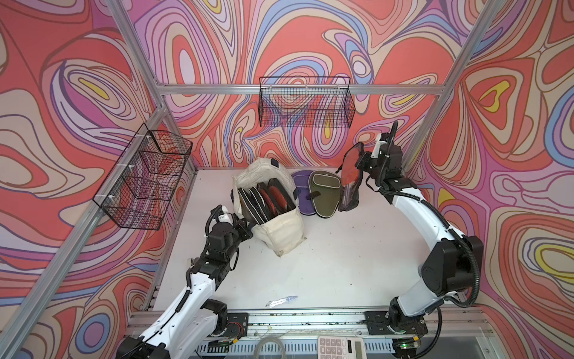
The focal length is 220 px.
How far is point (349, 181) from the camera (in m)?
0.895
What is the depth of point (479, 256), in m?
0.454
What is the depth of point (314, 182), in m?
1.094
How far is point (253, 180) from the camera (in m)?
0.960
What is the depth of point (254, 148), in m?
1.166
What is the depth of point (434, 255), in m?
0.470
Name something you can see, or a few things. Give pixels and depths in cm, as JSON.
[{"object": "small foil wrapper", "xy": [273, 303], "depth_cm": 79.3}]
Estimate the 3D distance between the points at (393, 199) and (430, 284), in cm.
22.2
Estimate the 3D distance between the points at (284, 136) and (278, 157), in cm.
13.8
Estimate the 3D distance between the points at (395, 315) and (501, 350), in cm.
39.4
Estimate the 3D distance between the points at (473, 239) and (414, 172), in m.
0.791
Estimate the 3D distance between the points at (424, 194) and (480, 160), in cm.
34.5
